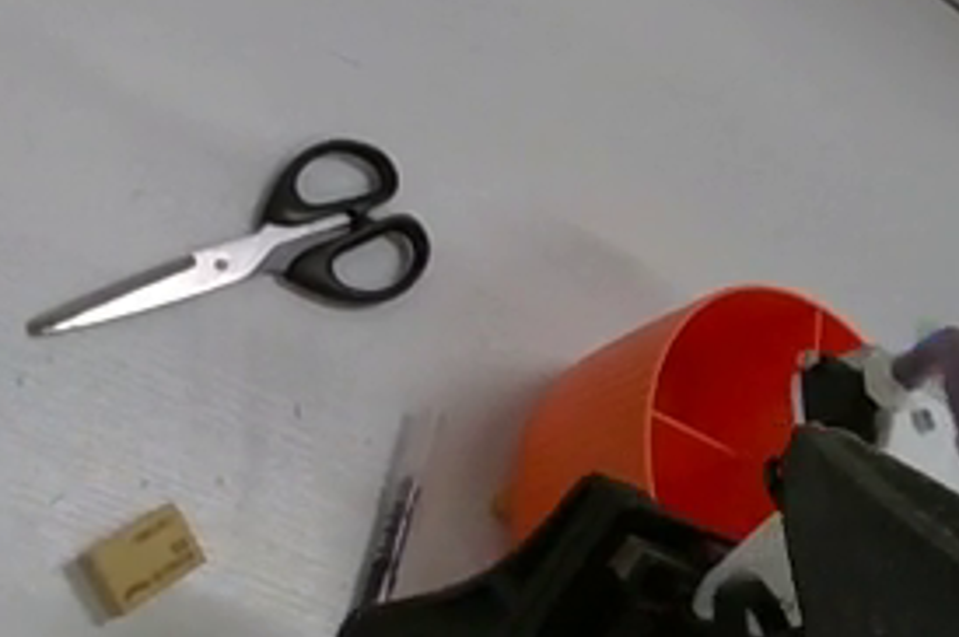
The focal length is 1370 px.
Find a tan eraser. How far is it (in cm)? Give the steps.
Pixel: (145, 558)
Edges: (91, 589), (190, 531)
Apparent span = √((190 - 91)² + (589 - 531)²) = 115 px
True span ≈ 3.5 cm
Distance from the camera = focal length · true span / apparent span = 1370 · 3.5 / 115 = 41.7 cm
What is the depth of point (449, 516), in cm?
50.0
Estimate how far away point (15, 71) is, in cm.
45.9
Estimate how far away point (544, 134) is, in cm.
58.9
